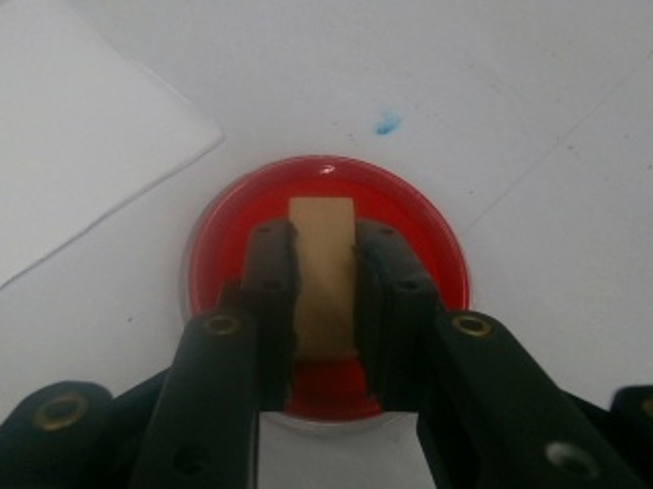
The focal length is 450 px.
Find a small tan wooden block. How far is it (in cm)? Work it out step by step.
Position in the image: (319, 214)
Endpoints: (321, 199), (327, 358)
Size in the image = sqrt((327 - 321)^2 + (358 - 199)^2) = 159 px
Physical size: about 3.6 cm
Distance = focal length * physical size / size in the image = 450 * 3.6 / 159 = 10.2 cm
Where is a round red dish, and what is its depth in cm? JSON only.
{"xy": [329, 390], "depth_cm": 10.0}
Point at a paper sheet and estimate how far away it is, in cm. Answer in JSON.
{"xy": [17, 129], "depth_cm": 15.1}
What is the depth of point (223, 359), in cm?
6.5
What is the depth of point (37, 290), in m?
0.128
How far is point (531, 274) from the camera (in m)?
0.139
